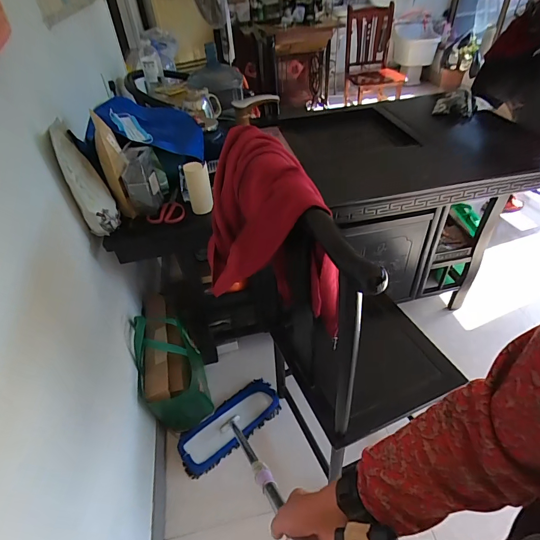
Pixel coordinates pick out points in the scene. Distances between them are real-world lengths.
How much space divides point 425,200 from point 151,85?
1.565 metres

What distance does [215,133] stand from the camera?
1258 millimetres

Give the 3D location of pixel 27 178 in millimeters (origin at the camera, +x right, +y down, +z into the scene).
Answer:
(-518, -197, 800)

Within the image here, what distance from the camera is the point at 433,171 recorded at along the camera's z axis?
149.1 centimetres

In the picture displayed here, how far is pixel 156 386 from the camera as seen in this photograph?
1.139 m

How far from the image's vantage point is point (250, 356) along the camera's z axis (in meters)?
1.489

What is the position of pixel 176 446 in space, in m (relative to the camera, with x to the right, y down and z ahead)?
(-0.318, 0.601, 1.258)

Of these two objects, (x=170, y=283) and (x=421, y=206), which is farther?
(x=170, y=283)

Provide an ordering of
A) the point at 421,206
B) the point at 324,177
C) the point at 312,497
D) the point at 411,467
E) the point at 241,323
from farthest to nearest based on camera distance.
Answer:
the point at 241,323
the point at 324,177
the point at 421,206
the point at 312,497
the point at 411,467

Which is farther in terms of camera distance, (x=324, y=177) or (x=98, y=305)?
(x=324, y=177)

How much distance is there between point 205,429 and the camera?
1.289 metres

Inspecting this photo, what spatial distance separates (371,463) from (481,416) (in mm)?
158

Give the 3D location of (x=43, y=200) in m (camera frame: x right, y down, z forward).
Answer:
(-0.517, -0.159, 0.853)

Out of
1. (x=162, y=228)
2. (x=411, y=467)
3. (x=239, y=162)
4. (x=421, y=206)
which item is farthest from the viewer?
(x=421, y=206)

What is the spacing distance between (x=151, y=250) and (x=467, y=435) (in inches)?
34.07

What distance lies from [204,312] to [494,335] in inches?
49.19

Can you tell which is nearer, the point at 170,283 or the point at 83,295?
the point at 83,295

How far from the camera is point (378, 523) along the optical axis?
0.395 meters

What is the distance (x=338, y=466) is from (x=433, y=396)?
370 mm

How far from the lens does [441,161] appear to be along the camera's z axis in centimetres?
148.3

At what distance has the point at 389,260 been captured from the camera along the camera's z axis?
1.392 m

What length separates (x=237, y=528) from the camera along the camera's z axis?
3.665ft

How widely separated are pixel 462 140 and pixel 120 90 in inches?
63.02
